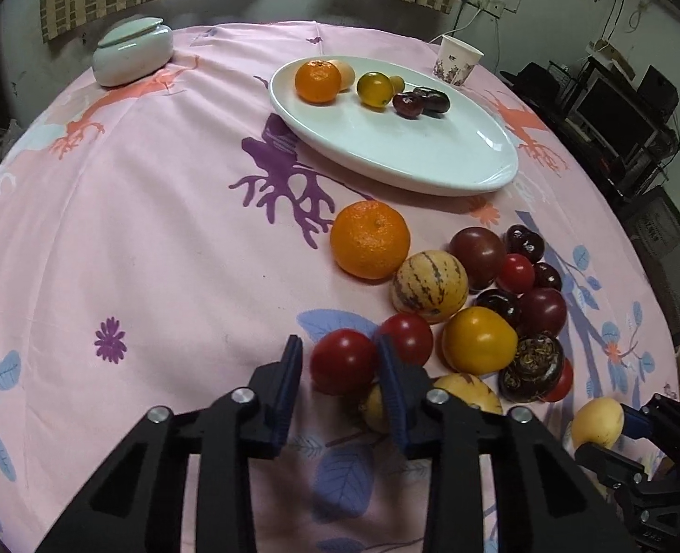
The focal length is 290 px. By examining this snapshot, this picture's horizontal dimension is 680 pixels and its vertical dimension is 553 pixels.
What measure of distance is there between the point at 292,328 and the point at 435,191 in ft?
0.429

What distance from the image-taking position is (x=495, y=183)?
0.189 metres

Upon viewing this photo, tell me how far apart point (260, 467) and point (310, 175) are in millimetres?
182

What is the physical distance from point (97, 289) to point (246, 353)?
0.346 feet

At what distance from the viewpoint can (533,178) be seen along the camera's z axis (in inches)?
10.72

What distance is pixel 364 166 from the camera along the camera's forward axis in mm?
174

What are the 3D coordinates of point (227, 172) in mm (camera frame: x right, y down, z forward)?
(-83, -77, 190)

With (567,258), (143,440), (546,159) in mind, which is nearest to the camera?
(143,440)

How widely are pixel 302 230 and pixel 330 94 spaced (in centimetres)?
15.8

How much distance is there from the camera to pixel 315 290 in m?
0.159

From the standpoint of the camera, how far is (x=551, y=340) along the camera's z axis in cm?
13.0

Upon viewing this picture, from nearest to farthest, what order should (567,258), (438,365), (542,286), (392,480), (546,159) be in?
(392,480)
(438,365)
(542,286)
(567,258)
(546,159)

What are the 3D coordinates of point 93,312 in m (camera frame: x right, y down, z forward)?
(-0.146, 0.022, 0.122)

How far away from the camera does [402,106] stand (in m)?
0.255

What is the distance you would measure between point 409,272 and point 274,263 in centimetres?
7.6

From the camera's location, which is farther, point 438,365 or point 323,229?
point 323,229

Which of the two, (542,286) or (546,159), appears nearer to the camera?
(542,286)

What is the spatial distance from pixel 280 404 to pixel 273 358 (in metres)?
0.058

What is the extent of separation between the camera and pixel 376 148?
0.225 m

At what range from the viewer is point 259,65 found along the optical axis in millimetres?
293

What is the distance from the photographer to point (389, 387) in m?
0.092

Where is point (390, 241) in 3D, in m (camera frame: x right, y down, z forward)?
(0.027, -0.018, 0.149)

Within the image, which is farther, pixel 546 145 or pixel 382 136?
pixel 546 145
